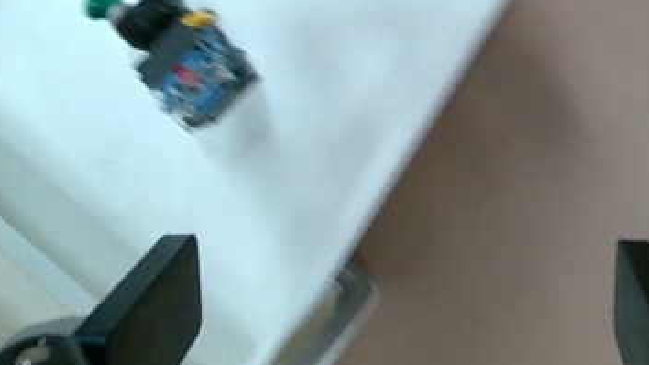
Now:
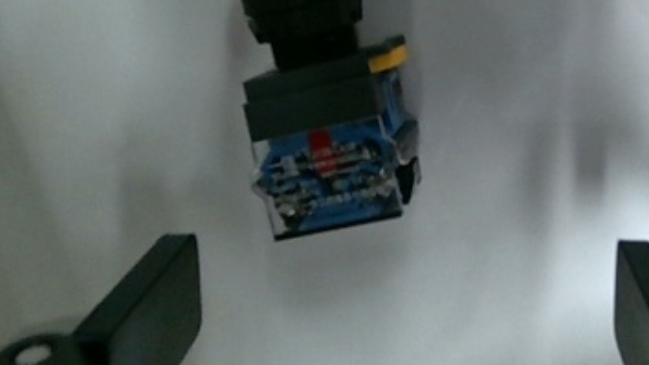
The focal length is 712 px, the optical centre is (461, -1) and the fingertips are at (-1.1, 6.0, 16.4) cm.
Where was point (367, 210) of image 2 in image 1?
[220, 92]
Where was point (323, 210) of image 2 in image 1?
[201, 104]
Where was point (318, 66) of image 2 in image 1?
[161, 37]
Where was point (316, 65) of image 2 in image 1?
[160, 37]
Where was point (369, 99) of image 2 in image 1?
[192, 38]
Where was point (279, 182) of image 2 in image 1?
[172, 102]
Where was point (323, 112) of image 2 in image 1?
[174, 56]
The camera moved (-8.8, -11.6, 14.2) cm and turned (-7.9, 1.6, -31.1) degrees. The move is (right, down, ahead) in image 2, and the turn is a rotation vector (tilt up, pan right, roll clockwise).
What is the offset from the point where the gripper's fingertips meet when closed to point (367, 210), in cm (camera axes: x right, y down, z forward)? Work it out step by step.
In image 1: (220, 92)
Lens distortion: small
Corrected for the turn = (220, 92) rotated by (7.9, -1.6, 31.1) degrees = (210, -146)
Shift in y = -146 - 210 = -356 px
Pixels from centre = -146 - (-1) = -145 px
Depth = (focal length * move down - pixels from centre * move ahead) / shift = (712 * (-11.6) - (-145) * 14.2) / (-356) = (-8259.2 - (-2059)) / (-356) = -6200.2 / (-356) = 17.4 cm
Right of the camera = (x - centre x) * depth / focal length = (367 - 461) * 17.4 / 712 = -2.3 cm
Down from the camera = (y - centre y) * depth / focal length = (210 - (-1)) * 17.4 / 712 = 5.2 cm
Offset = (right, down, depth) - fingertips = (-2.3, 5.2, 17.4) - (-1.1, 6.0, 16.4) = (-1.2, -0.8, 1.0) cm
If I closed now, would that point be between the fingertips? maybe
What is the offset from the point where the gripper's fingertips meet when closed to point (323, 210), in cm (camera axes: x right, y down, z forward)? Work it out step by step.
In image 1: (201, 104)
Lens distortion: small
Corrected for the turn = (201, 104) rotated by (7.9, -1.6, 31.1) degrees = (187, -146)
Shift in y = -146 - 210 = -356 px
Pixels from centre = -146 - (-1) = -145 px
Depth = (focal length * move down - pixels from centre * move ahead) / shift = (712 * (-11.6) - (-145) * 14.2) / (-356) = (-8259.2 - (-2059)) / (-356) = -6200.2 / (-356) = 17.4 cm
Right of the camera = (x - centre x) * depth / focal length = (323 - 461) * 17.4 / 712 = -3.4 cm
Down from the camera = (y - centre y) * depth / focal length = (210 - (-1)) * 17.4 / 712 = 5.2 cm
Offset = (right, down, depth) - fingertips = (-3.4, 5.2, 17.4) - (-1.1, 6.0, 16.4) = (-2.3, -0.8, 1.0) cm
If I closed now, would that point be between the fingertips? maybe
